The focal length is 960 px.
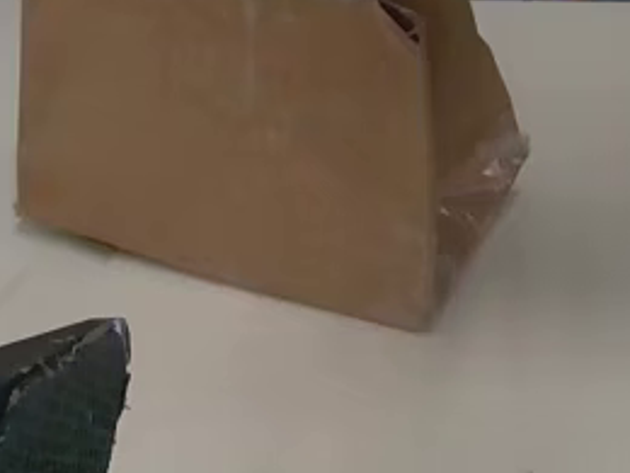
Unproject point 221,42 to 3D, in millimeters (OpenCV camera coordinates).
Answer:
(-35, -72, 363)

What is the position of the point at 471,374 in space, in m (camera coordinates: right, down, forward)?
(0.056, 0.050, 0.338)

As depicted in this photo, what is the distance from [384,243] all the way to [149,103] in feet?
0.375

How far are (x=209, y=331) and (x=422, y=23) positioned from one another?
142 millimetres

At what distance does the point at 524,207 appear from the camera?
16.18 inches

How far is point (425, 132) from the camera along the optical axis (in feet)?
1.073

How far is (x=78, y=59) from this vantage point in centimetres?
40.6

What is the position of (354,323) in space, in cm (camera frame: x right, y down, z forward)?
(1.5, 3.4, 36.6)

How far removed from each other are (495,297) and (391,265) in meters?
0.046

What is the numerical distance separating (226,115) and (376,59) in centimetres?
7.1

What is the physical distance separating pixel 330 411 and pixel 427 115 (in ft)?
0.352

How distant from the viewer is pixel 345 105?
0.341m

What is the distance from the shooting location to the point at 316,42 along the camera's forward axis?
33.9cm

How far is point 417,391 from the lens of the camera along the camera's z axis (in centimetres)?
33.5

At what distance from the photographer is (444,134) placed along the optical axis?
1.212 feet

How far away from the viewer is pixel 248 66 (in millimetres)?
359

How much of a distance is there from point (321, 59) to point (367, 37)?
0.071 feet

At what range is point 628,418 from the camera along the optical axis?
1.027 feet
